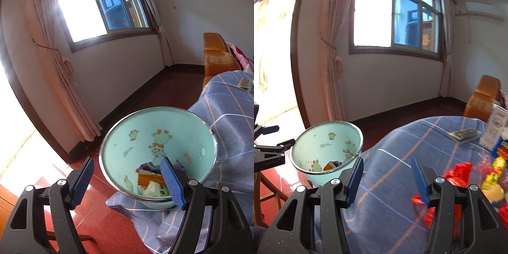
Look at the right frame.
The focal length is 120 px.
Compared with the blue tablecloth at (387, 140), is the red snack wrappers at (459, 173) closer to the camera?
yes
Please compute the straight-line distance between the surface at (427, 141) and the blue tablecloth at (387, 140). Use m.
0.100
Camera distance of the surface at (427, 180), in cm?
7.5
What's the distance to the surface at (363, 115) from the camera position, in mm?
1435
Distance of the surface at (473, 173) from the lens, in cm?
19.4
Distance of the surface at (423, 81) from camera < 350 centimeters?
yes
